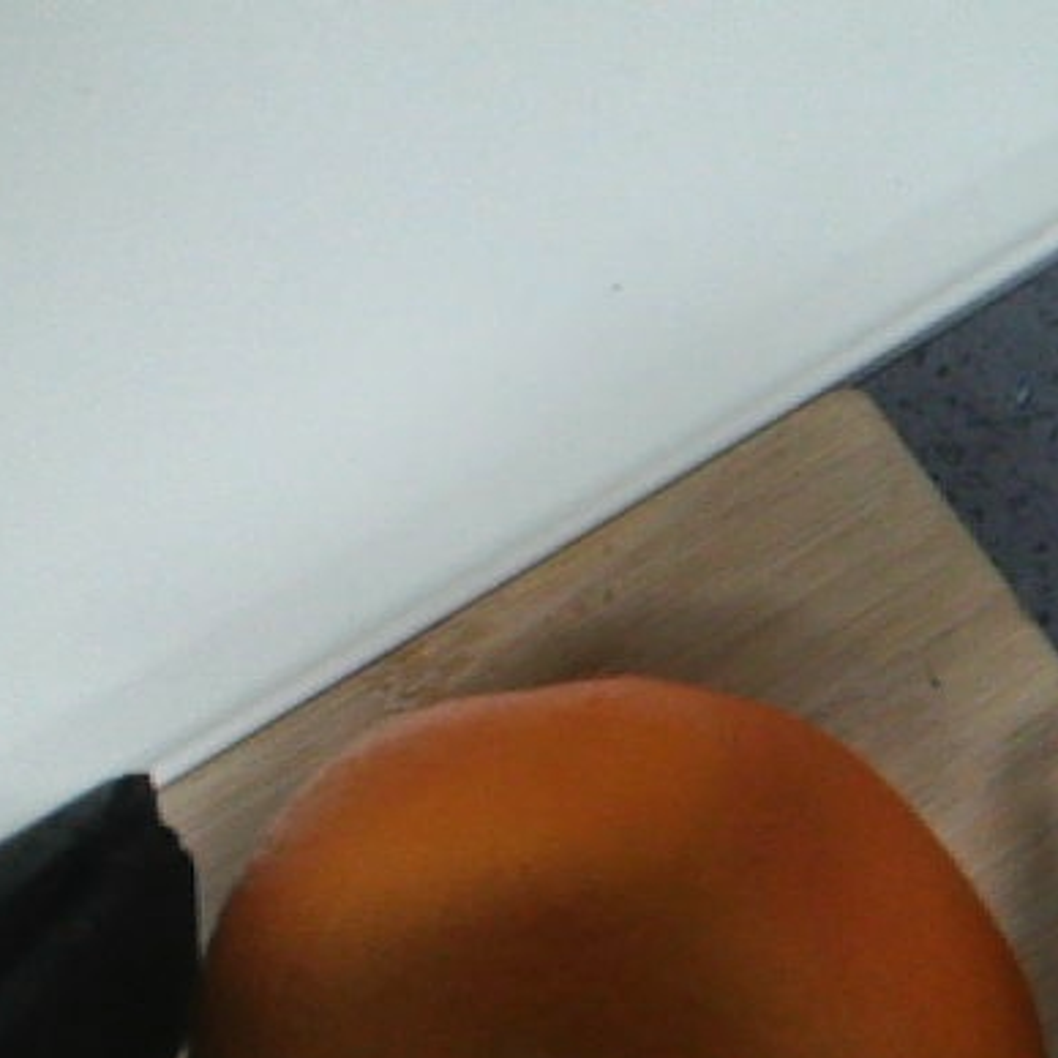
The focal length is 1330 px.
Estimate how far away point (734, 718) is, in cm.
11.3
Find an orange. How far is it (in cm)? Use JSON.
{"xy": [609, 1002], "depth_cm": 9.4}
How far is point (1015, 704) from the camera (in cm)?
16.1
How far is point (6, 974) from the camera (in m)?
0.079
